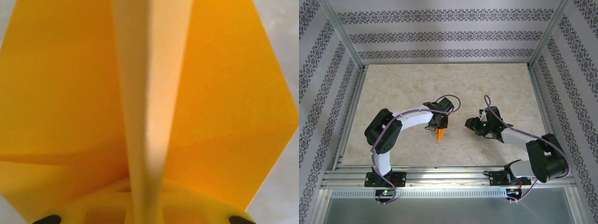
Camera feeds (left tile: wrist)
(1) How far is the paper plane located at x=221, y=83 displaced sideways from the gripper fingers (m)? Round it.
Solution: 0.02 meters right.
